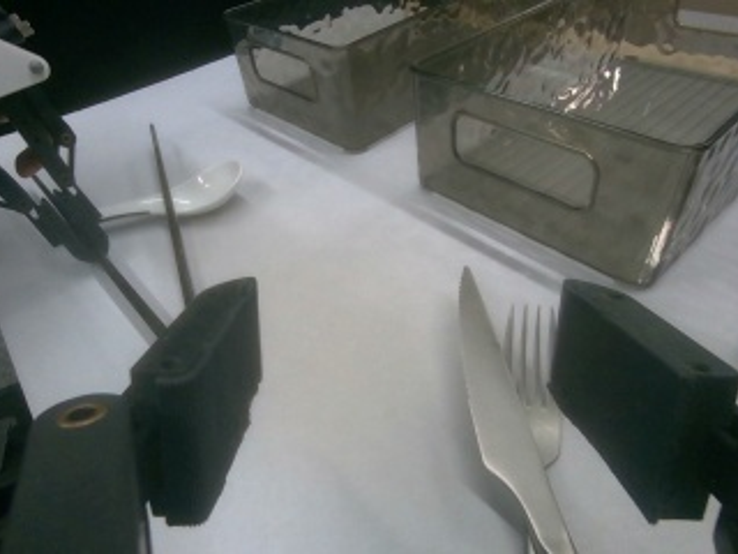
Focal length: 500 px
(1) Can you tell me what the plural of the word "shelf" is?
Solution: The plural of "shelf" is "shelves".
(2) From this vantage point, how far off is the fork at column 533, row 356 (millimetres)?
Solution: roughly 219 mm
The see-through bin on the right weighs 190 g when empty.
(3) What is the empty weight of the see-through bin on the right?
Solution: The see-through bin on the right weighs 190 g when empty.
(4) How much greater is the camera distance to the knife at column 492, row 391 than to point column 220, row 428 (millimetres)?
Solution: roughly 114 mm
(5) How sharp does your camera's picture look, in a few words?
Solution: Slightly soft and grainy
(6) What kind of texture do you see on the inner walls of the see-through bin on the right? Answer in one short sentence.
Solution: They have a rippled, wavy texture that catches the light.
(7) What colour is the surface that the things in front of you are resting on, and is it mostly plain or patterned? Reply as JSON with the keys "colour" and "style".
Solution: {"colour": "white", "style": "plain"}
